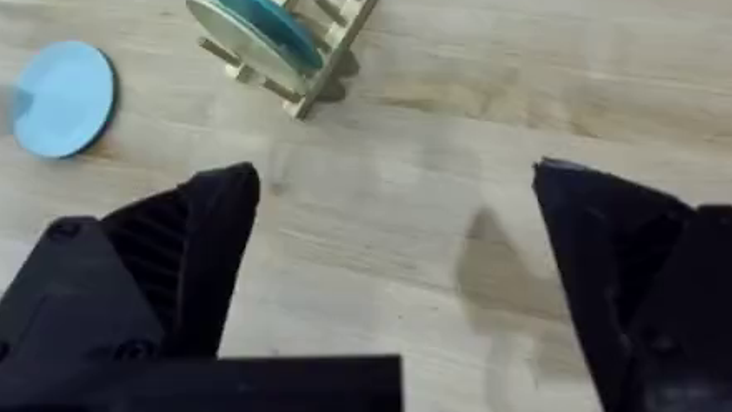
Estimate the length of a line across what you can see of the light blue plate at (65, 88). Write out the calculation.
Real span ≈ 11.4 cm
Edge pixels: (63, 42), (63, 155)
Span in pixels = 155 - 42 = 113 px
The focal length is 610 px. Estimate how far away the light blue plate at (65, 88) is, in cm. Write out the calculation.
Depth = focal length × real span / span in pixels = 610 × 11.4 / 113 = 61.5 cm
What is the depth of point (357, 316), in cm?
47.2
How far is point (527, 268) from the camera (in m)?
0.447
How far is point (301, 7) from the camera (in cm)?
54.1
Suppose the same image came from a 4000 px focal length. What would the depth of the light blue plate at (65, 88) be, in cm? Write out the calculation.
Depth = focal length × real span / span in pixels = 4000 × 11.4 / 113 = 403.5 cm
